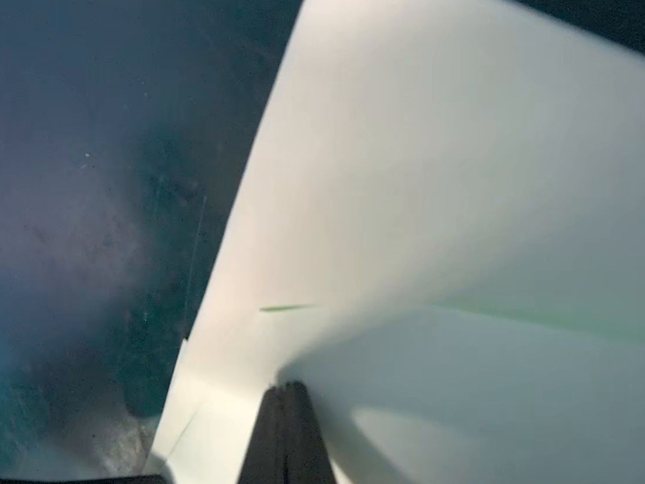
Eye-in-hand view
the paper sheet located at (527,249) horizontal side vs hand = right
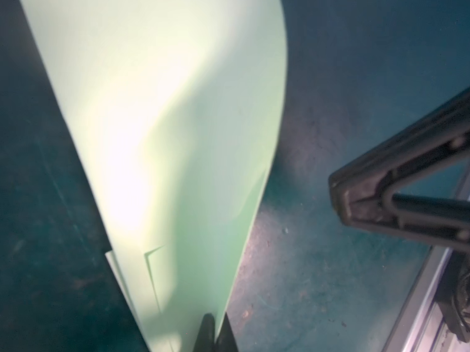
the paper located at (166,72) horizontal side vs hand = left
